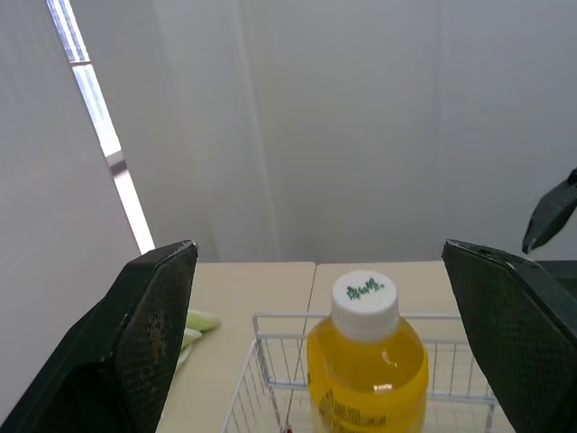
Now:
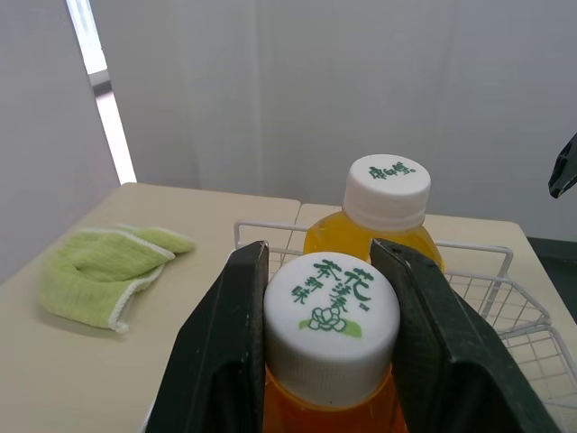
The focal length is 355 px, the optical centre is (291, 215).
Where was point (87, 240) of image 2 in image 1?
hidden
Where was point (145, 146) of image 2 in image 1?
[162, 217]
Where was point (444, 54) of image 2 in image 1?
[434, 97]
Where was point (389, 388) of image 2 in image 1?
out of view
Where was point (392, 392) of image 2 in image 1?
out of view
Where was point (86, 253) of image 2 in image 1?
hidden
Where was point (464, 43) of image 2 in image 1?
[451, 85]
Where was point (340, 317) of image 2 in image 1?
out of view
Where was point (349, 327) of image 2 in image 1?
out of view
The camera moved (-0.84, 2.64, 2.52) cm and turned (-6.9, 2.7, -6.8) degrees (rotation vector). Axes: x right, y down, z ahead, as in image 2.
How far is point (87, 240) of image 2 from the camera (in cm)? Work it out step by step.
Same point in image 1: hidden, so can't triangulate
Depth ≈ 48.5 cm
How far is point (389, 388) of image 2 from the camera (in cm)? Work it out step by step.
Same point in image 1: out of view, so can't triangulate
Depth ≈ 7.8 cm
